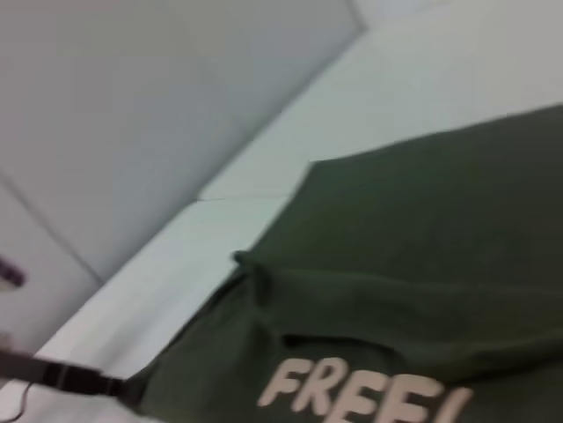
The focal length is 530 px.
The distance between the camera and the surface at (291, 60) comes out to 114.6cm.
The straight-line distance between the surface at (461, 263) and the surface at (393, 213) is 13.2cm.
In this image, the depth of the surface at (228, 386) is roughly 48.7cm.
